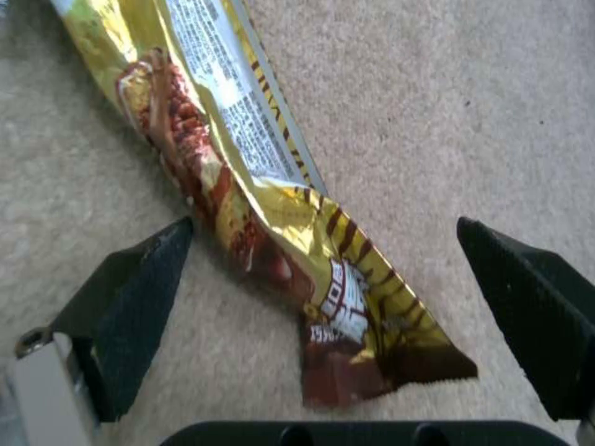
**Question:** Quick one: depth of the beige carpet seen at (x=464, y=93), in meters?
**Answer:** 0.214 meters

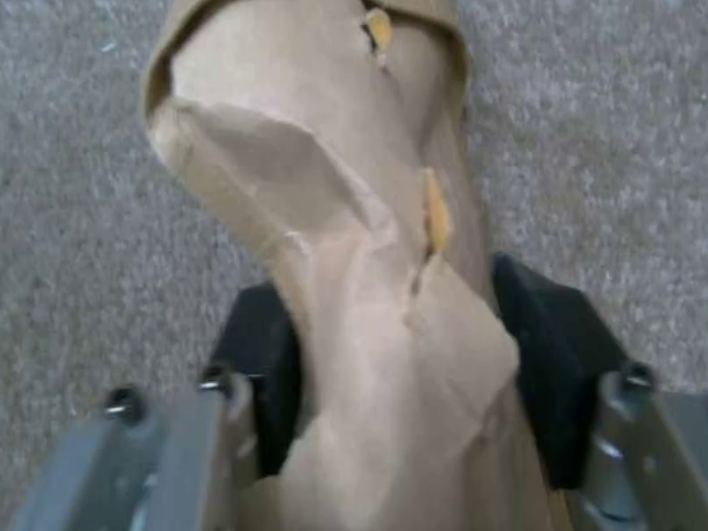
**Question:** Quick one: depth of the point at (x=89, y=119), in meters?
**Answer:** 0.139 meters

